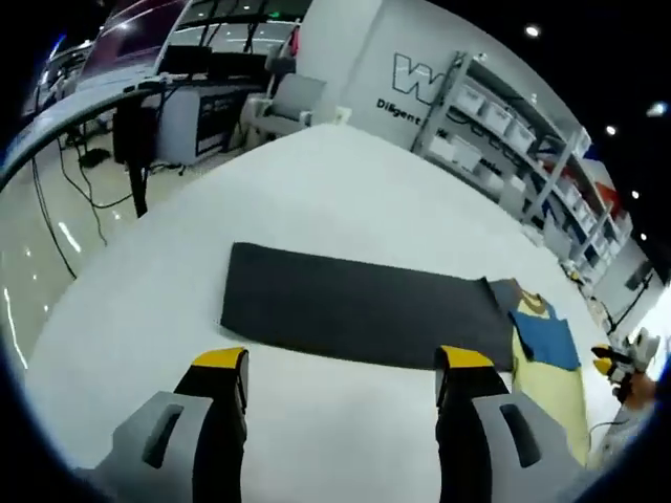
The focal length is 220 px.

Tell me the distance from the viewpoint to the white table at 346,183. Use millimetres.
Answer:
about 362 mm
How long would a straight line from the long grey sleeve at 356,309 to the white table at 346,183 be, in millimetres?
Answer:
about 243 mm
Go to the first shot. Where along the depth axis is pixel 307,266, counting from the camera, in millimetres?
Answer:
about 194 mm
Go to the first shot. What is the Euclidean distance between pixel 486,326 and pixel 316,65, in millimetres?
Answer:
about 2550 mm
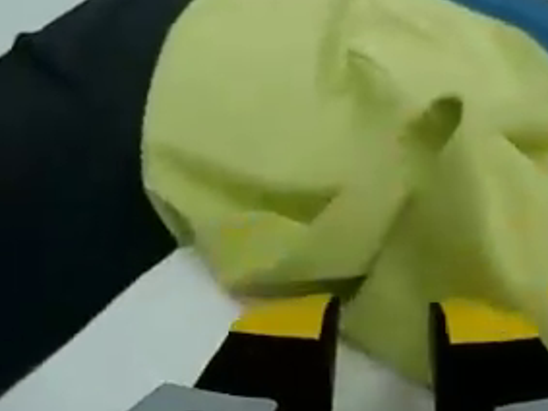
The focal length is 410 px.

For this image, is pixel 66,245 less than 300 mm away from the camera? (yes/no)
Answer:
yes
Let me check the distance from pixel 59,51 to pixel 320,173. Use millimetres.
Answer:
about 152 mm
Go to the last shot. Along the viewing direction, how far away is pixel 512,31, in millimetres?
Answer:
about 263 mm
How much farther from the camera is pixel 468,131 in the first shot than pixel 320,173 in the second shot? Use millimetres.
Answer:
1879 mm
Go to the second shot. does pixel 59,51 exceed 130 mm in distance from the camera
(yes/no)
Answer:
yes
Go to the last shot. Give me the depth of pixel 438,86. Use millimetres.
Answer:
about 215 mm
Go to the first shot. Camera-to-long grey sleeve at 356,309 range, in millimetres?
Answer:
about 179 mm
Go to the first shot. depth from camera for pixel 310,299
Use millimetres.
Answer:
about 170 mm
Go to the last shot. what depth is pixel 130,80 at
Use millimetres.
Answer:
about 185 mm
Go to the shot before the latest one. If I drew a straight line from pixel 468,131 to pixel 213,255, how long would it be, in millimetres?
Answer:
about 2862 mm
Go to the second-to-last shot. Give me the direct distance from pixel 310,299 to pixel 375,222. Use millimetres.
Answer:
about 164 mm
